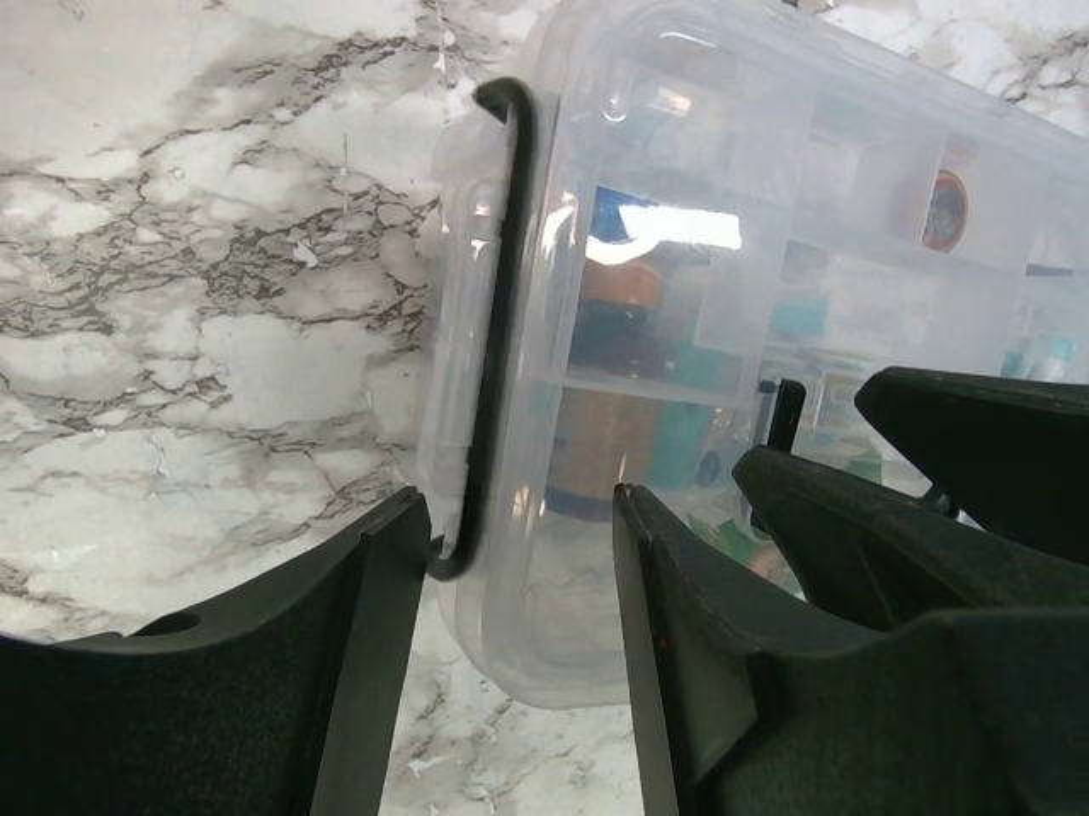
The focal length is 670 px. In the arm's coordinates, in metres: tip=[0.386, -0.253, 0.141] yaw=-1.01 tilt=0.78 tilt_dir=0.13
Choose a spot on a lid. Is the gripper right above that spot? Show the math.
Lid: pixel (773, 203)
Where the gripper would land: (518, 499)
Gap right in the picture ~ 0.061 m
Gap up in the picture ~ 0.067 m
Picture right, in the arm's axes = (cos(yaw), sin(yaw)) = (cos(-1.01), sin(-1.01)) = (0.532, -0.847)
Picture up, in the arm's axes = (-sin(yaw), cos(yaw)) = (0.847, 0.532)
Move = gap right * picture right + gap up * picture up = 0.061 * (0.532, -0.847) + 0.067 * (0.847, 0.532) = (0.089, -0.016) m
Goal = tip + move = (0.386, -0.253) + (0.089, -0.016) = (0.475, -0.269) m
Length of the move = sqrt(0.089**2 + (-0.016)**2) = 0.090 m
Lined up (within 0.02 m)? 0.090 >= 0.02, so no
